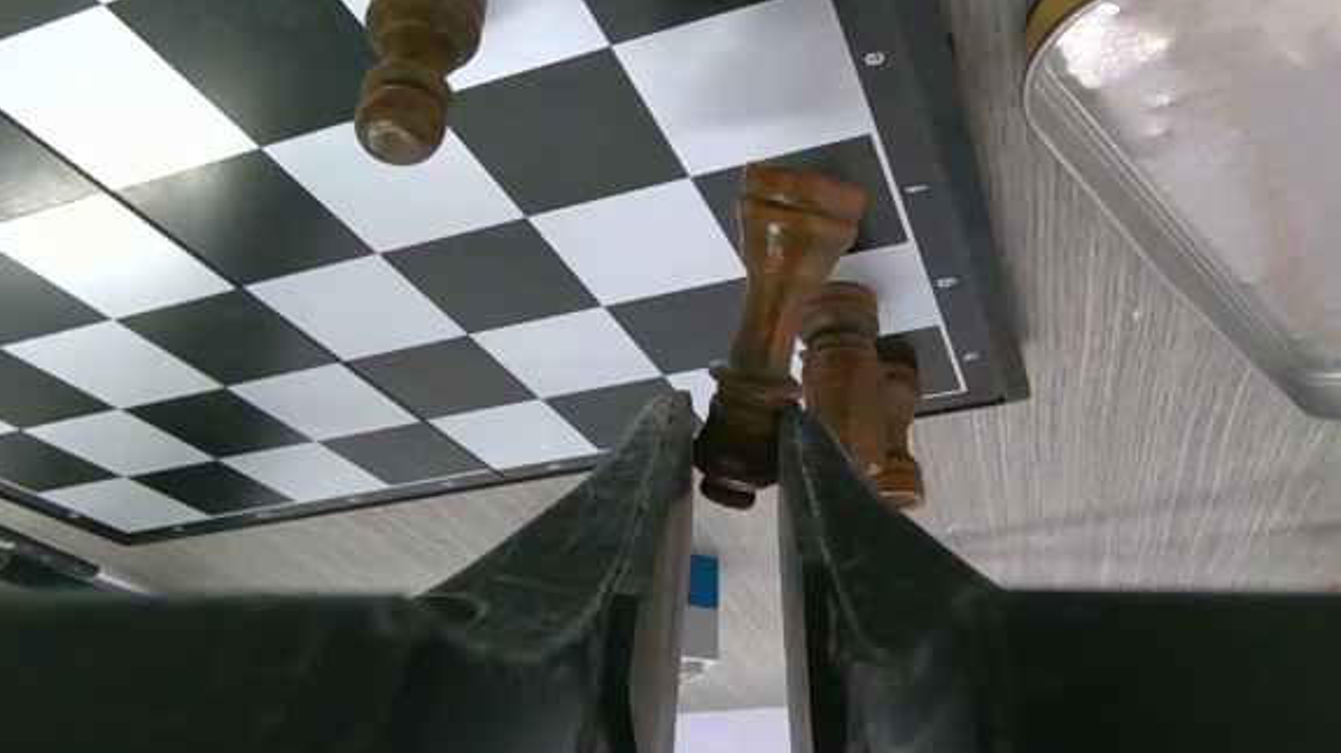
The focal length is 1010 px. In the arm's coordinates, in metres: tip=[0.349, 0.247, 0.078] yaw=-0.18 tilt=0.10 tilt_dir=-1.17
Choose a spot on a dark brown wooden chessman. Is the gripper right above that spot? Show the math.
Dark brown wooden chessman: at (798, 206)
Going straight down, the gripper lands at: (731, 410)
Error right in the image ≈ 0.010 m
Error up in the image ≈ 0.028 m
Image right, in the arm's axes = (cos(yaw), sin(yaw)) = (cos(-0.18), sin(-0.18)) = (0.984, -0.179)
Image up, in the arm's axes = (-sin(yaw), cos(yaw)) = (0.179, 0.984)
Move = error right · image right + error up · image up = 0.010 · (0.984, -0.179) + 0.028 · (0.179, 0.984) = (0.015, 0.026) m
Target = tip + move = (0.349, 0.247) + (0.015, 0.026) = (0.364, 0.273) m
Length of the move = √(0.015² + 0.026²) = 0.030 m
Lined up (within 0.02 m)? 0.030 ≥ 0.02, so no
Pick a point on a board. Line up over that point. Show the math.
Board: at (199, 327)
Going straight down, the gripper lands at: (731, 410)
Error right in the image ≈ -0.110 m
Error up in the image ≈ -0.044 m (as if seen from straight overhead; perspective puts the point's pixel above the landing spot)
Image right, in the arm's axes = (cos(yaw), sin(yaw)) = (cos(-0.18), sin(-0.18)) = (0.984, -0.179)
Image up, in the arm's axes = (-sin(yaw), cos(yaw)) = (0.179, 0.984)
Move = error right · image right + error up · image up = -0.110 · (0.984, -0.179) + (-0.044) · (0.179, 0.984) = (-0.116, -0.024) m
Target = tip + move = (0.349, 0.247) + (-0.116, -0.024) = (0.233, 0.223) m
Length of the move = √((-0.116)² + (-0.024)²) = 0.118 m
Lined up to begin with (within 0.02 m)? 0.118 ≥ 0.02, so no
